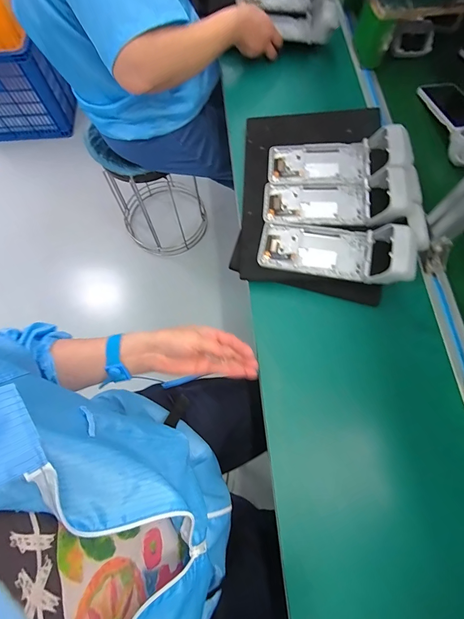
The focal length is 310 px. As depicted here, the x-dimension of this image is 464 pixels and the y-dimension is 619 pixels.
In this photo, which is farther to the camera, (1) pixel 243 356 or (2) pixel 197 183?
(2) pixel 197 183

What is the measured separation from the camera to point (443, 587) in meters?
0.39

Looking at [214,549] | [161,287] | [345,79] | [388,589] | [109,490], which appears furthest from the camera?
[161,287]

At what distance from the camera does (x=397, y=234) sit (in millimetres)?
433

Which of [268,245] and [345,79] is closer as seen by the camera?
[268,245]

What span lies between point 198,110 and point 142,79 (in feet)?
0.87

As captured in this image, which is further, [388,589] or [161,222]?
[161,222]

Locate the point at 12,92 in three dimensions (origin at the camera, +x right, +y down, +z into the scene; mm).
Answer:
(-877, -870, 1240)

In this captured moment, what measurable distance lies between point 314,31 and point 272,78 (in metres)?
0.11

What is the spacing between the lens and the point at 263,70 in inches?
26.07

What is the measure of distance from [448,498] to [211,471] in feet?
1.15

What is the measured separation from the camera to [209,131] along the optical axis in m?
0.81

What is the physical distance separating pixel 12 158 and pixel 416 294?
180.0 centimetres

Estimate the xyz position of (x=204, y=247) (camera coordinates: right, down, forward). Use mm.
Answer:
(-132, -305, 1510)

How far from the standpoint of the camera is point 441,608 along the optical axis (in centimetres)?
37.9

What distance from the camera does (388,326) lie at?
0.51 m

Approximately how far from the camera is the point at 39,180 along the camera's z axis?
1.53 meters

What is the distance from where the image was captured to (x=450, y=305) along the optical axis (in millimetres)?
515

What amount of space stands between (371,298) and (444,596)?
1.287ft

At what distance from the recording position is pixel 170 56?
0.53 m

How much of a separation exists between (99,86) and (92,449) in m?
0.76

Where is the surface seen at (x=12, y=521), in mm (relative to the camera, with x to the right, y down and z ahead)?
(-154, 148, 217)

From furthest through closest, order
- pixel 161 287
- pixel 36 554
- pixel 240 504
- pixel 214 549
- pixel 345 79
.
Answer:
pixel 161 287 > pixel 240 504 > pixel 345 79 > pixel 214 549 > pixel 36 554
